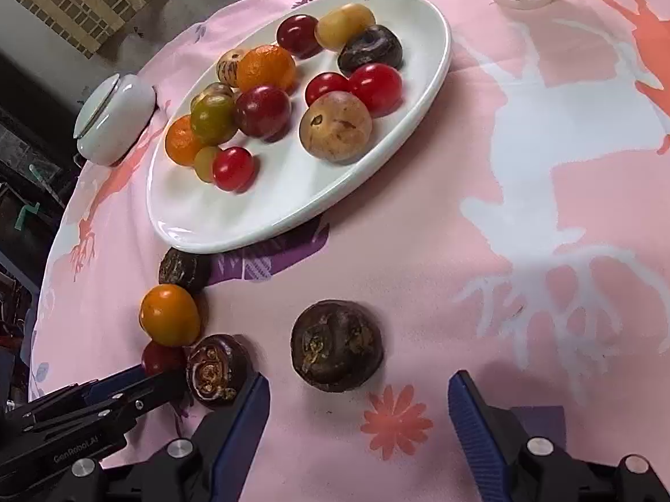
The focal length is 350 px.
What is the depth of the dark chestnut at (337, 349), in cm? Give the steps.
Real span ≈ 4.2 cm
Edge pixels: (330, 300), (343, 392)
Apparent span = √((343 − 330)² + (392 − 300)²) = 93 px
Depth = focal length × real span ÷ apparent span = 350 × 4.2 ÷ 93 = 15.8 cm
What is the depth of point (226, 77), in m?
0.26
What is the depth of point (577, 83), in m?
0.15
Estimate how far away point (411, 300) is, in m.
0.16
